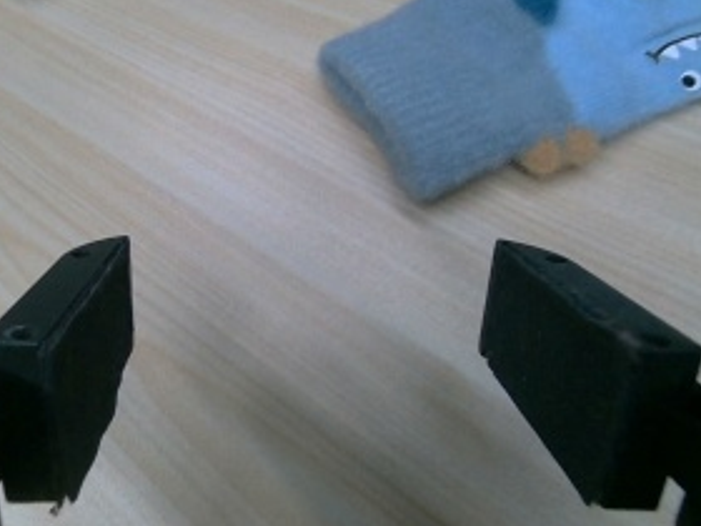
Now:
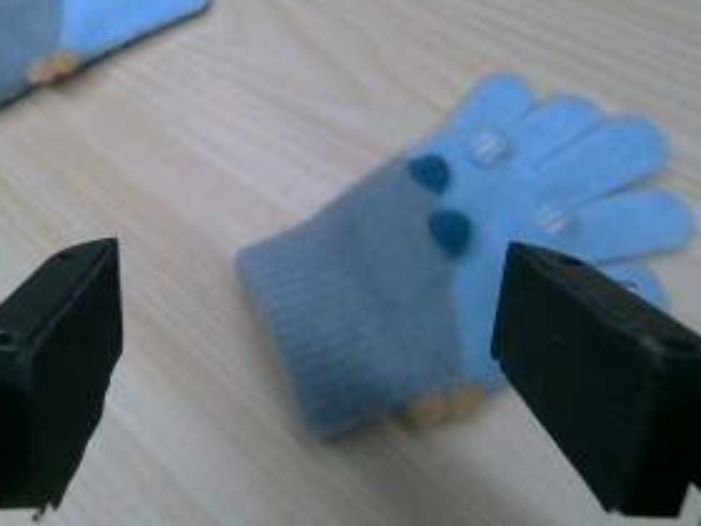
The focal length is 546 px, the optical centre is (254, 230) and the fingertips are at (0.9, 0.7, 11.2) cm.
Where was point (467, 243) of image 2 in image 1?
[555, 14]
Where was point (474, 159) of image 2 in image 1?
out of view
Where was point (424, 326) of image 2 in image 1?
[526, 86]
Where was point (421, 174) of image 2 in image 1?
out of view
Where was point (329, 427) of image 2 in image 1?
[442, 177]
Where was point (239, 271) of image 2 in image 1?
[323, 66]
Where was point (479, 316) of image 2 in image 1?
[582, 73]
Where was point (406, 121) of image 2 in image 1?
out of view
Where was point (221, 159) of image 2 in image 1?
out of view
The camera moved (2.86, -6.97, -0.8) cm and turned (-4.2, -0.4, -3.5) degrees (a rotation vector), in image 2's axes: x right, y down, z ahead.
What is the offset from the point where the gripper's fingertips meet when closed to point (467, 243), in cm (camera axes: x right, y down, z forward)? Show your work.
Match in image 1: (555, 14)
Lens distortion: small
Corrected for the turn = (555, 14) rotated by (4.2, 0.4, 3.5) degrees = (584, -15)
Parallax in y = -15 − 243 = -258 px
Pixels from centre = -15 − 230 = -245 px
Depth = (focal length × move down − pixels from centre × move ahead) / parallax = (546 × (-6.97) − (-245) × (-0.8)) / (-258) = (-3805.62 − 196) / (-258) = -4001.62 / (-258) = 15.5 cm
Right of the camera = (x − centre x) × depth / focal length = (467 − 254) × 15.5 / 546 = 6.0 cm
Down from the camera = (y − centre y) × depth / focal length = (243 − 230) × 15.5 / 546 = 0.4 cm
From the fingertips = (right, down, depth) − fingertips = (6.0, 0.4, 15.5) − (0.9, 0.7, 11.2) = (5.1, -0.3, 4.3) cm
Would the fingertips close on that exact spot? no
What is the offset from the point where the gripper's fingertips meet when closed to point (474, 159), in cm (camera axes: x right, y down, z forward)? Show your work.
Match in image 1: out of view, so can't triangulate
Estimated depth ≈ 16.3 cm
Right of the camera = (x − centre x) × depth / focal length = (474 − 254) × 16.3 / 546 = 6.6 cm
Down from the camera = (y − centre y) × depth / focal length = (159 − 230) × 16.3 / 546 = -2.1 cm
From the fingertips = (right, down, depth) − fingertips = (6.6, -2.1, 16.3) − (0.9, 0.7, 11.2) = (5.7, -2.8, 5.1) cm
Would the fingertips close on that exact spot? no
